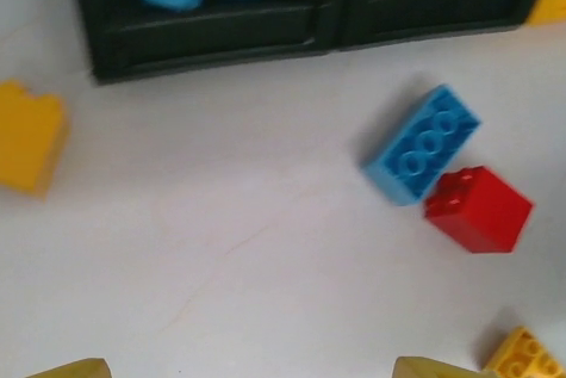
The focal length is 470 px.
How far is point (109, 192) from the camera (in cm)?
23.1
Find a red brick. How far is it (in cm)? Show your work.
Location: (478, 210)
Edges: (456, 241), (502, 180)
Span in pixels = √((502 - 456)² + (241 - 180)²) = 76 px
Actual span ≈ 4.2 cm
Distance = focal length × actual span / span in pixels = 470 × 4.2 / 76 = 26.0 cm
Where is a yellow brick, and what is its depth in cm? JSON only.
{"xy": [11, 137], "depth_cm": 19.3}
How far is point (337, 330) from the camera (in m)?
0.252
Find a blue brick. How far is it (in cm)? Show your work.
Location: (422, 144)
Edges: (383, 192), (463, 104)
Span in pixels = √((463 - 383)² + (192 - 104)²) = 119 px
Actual span ≈ 6.7 cm
Distance = focal length × actual span / span in pixels = 470 × 6.7 / 119 = 26.5 cm
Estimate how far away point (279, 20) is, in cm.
21.6
